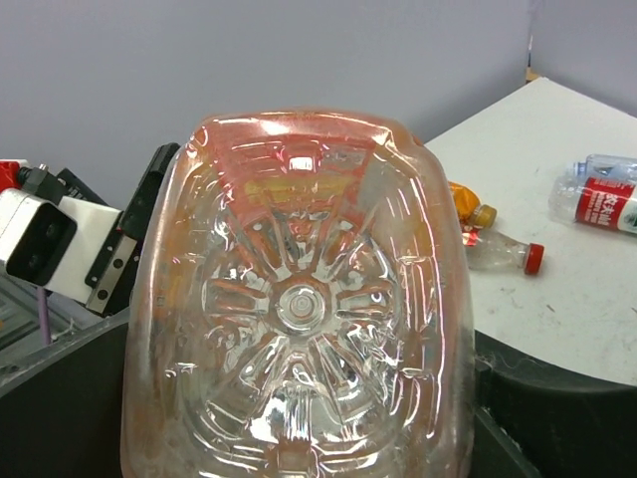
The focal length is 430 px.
Relative to the camera, is the spot at pixel column 114, row 220 farther off than the spot at pixel column 349, row 106? Answer: no
Compute the depth of the spot at pixel column 596, row 141 in camera coordinates. Use meters. No need to be exact. Answer: Approximately 0.73 m.
depth from camera for the spot at pixel column 360, row 70
Use meters. No need to be exact. Answer: The camera is 0.73 m from the spot at pixel column 360, row 70.
